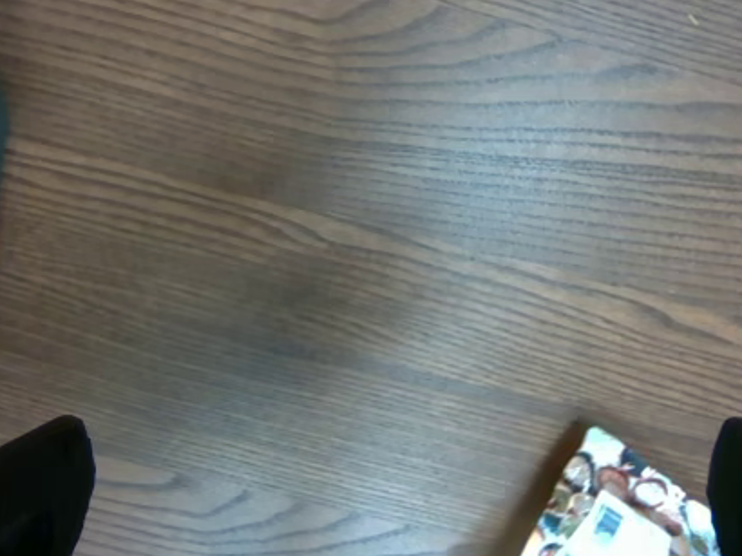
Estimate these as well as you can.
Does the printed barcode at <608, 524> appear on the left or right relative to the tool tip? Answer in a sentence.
For alignment with the printed barcode at <608, 524>, the direction of travel is right.

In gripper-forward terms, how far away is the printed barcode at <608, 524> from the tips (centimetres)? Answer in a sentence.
The fingertips would draw even with the printed barcode at <608, 524> after a forward move of 16.6 cm.

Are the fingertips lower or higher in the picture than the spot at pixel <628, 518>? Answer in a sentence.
In the picture, the fingertips appear higher than the spot at pixel <628, 518>.

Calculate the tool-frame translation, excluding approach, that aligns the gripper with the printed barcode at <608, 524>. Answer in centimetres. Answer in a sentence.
To center the printed barcode at <608, 524> on the tool axis, the gripper moves 12.8 cm to the right and 22.6 cm down.

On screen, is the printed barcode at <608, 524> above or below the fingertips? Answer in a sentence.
In the photo, the printed barcode at <608, 524> is below the fingertips.

